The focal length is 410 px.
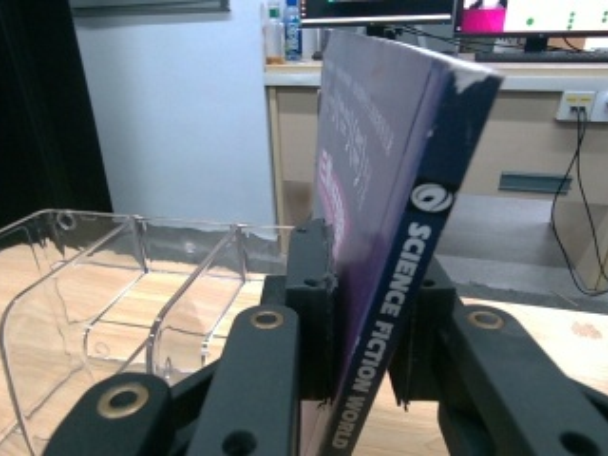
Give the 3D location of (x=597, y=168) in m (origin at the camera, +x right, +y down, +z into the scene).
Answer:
(0.926, -0.189, 1.270)

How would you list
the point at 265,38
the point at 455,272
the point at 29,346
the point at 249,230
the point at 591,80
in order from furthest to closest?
1. the point at 455,272
2. the point at 265,38
3. the point at 591,80
4. the point at 249,230
5. the point at 29,346

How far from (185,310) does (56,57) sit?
149.8 cm

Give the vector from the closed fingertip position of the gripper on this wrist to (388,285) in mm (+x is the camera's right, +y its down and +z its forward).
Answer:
(1, 0, -49)

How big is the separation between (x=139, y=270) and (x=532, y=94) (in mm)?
1317

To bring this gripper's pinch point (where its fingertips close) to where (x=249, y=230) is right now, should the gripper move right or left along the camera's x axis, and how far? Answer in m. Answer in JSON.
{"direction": "left", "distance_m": 0.048}

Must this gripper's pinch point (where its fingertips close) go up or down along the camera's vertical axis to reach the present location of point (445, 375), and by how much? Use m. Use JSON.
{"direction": "down", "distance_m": 0.018}

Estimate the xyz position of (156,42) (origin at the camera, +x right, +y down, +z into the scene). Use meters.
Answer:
(-0.514, -0.647, 1.447)

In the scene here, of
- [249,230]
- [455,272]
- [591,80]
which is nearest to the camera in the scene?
[249,230]

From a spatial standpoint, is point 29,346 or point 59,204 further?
point 59,204

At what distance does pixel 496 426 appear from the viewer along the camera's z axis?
0.055m

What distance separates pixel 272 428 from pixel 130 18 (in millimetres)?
1686

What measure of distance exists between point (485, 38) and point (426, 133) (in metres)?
1.742

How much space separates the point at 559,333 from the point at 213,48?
136.1 centimetres

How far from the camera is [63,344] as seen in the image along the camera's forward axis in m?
0.270

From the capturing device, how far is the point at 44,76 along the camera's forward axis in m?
1.370

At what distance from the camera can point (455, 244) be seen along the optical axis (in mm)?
1757

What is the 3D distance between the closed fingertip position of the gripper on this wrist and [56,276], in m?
0.222

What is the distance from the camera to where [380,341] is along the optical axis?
2.68 inches

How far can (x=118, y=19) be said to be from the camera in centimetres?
144.7

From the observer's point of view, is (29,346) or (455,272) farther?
(455,272)

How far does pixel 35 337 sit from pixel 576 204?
1.721 m

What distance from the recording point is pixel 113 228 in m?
0.304

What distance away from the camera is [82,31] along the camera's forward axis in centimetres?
149.6

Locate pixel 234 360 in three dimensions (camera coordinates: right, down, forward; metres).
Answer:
(-0.010, 0.020, 0.063)

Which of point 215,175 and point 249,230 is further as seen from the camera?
point 215,175

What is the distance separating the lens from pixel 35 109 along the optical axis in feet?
4.419
